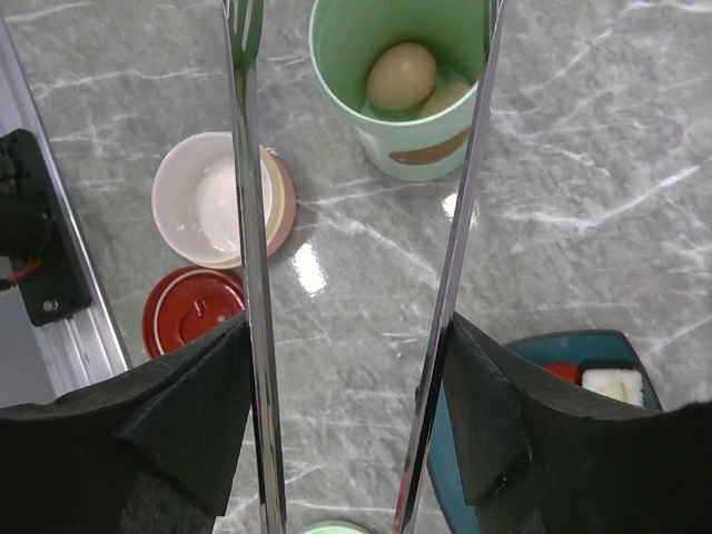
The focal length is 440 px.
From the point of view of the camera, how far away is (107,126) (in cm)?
44.2

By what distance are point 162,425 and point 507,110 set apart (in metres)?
0.368

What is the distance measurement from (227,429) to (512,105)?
0.351 m

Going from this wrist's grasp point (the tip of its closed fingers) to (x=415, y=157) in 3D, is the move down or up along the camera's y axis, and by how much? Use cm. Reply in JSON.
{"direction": "up", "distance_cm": 9.0}

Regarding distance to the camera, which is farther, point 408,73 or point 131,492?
point 408,73

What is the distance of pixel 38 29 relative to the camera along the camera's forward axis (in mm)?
457

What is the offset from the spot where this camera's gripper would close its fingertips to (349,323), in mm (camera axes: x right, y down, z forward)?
(-8, 34, 246)

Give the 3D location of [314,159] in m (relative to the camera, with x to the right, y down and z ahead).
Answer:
(-0.046, -0.096, 0.402)

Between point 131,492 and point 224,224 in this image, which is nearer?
point 131,492

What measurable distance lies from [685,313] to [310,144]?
345 mm

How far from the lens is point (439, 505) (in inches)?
14.97

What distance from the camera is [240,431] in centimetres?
12.6

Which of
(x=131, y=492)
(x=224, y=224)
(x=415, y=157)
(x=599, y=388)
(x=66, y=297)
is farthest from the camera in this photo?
(x=66, y=297)

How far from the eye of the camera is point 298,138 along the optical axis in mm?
404

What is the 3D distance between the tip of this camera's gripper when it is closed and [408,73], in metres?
0.208

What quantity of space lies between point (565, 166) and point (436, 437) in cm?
25.0

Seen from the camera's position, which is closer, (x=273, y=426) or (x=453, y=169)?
(x=273, y=426)

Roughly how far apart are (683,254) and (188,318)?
0.433 meters

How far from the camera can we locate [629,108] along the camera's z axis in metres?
0.353

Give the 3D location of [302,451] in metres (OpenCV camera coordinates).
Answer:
(-0.058, 0.173, 0.403)

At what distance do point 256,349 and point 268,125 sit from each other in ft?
1.069

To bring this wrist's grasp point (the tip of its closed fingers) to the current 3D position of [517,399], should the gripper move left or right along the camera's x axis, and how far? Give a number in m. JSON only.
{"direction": "right", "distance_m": 0.032}

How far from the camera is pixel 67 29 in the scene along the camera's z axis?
451 millimetres

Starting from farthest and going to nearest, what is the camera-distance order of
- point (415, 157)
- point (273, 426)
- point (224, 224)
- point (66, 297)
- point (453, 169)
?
point (66, 297)
point (224, 224)
point (453, 169)
point (415, 157)
point (273, 426)

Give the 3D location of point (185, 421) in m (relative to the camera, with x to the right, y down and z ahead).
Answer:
(-0.037, 0.032, 0.090)

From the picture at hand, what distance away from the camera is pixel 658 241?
34.9 centimetres

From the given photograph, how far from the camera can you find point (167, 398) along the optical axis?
82 millimetres
